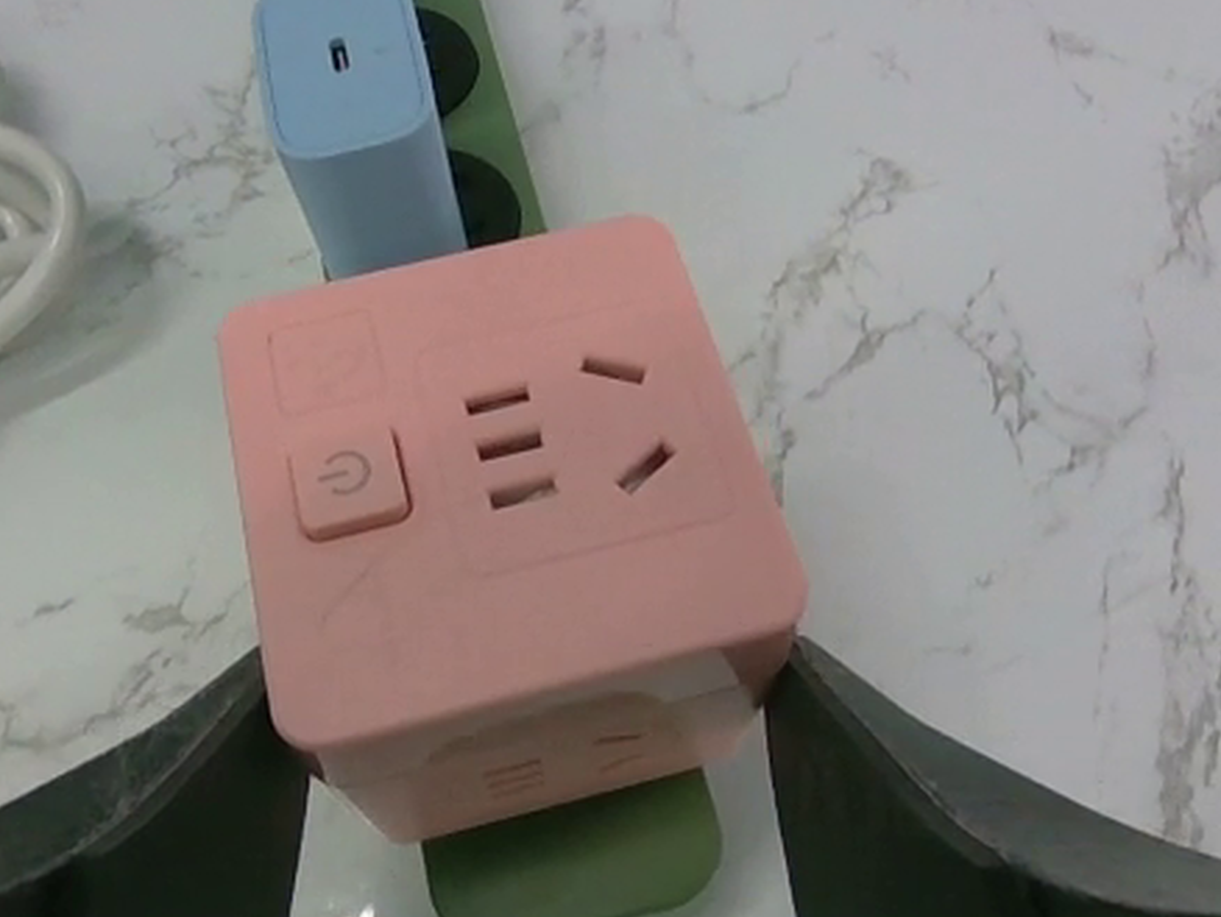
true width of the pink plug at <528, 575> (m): 0.057
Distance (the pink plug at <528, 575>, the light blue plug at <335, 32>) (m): 0.101
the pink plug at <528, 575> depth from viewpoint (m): 0.118
